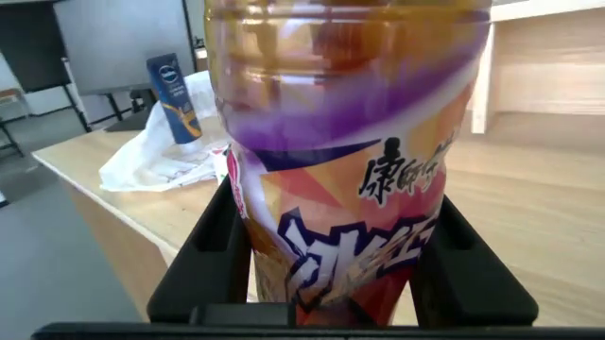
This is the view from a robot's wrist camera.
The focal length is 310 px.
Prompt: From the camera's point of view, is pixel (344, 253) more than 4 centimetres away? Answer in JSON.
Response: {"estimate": true}

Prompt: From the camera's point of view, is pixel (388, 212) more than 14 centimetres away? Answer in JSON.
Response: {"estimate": false}

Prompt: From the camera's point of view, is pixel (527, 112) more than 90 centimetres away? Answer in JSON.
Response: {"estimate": false}

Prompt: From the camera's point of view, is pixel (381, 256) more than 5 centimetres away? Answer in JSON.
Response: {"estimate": true}

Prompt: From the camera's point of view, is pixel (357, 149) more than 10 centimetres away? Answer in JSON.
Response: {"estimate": false}

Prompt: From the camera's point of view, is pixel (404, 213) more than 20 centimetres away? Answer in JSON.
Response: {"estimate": false}

